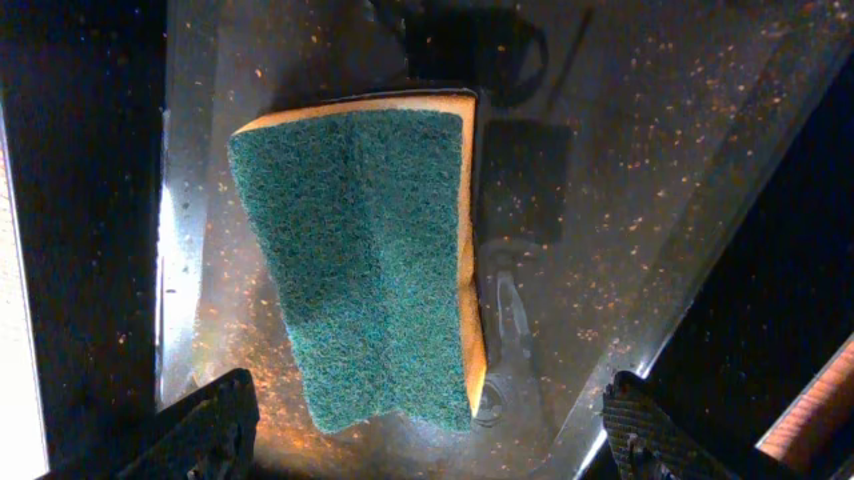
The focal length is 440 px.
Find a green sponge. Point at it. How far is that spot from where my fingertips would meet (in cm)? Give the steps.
Where the fingertips would meet: at (426, 394), depth: about 9.5 cm
Green sponge: at (348, 171), depth: about 9.9 cm
Ahead = object depth - fingertip depth = 9.9 - 9.5 = 0.4 cm
Right of the fingertips: about -1.8 cm
Down from the fingertips: about -5.0 cm
Distance = sqrt(ahead^2 + right^2 + down^2) = sqrt(0.4^2 + (-1.8)^2 + (-5.0)^2) = 5.3 cm
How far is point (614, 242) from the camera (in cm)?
13.2
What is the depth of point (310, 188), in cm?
10.1
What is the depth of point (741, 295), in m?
0.123
